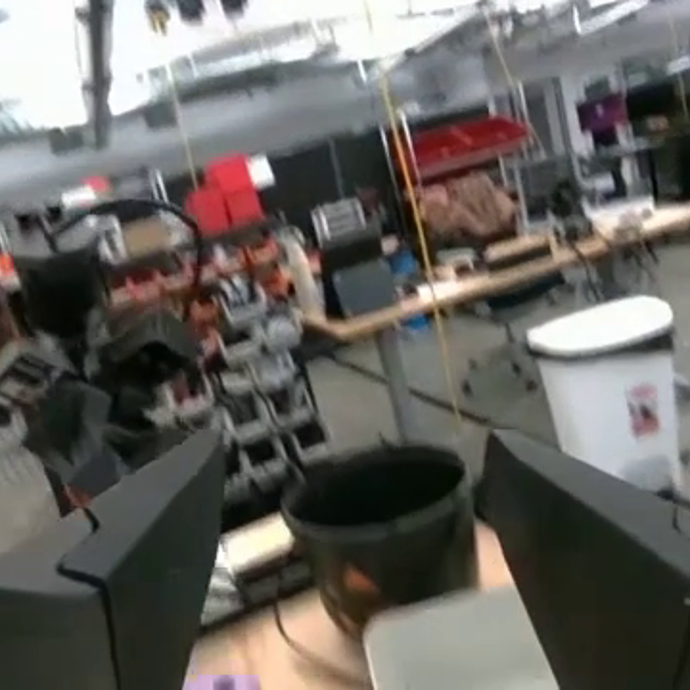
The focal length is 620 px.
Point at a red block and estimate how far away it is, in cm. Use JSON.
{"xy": [206, 200], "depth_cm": 220.3}
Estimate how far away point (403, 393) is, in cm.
268.6
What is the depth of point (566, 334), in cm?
202.7
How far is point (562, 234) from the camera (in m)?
2.623
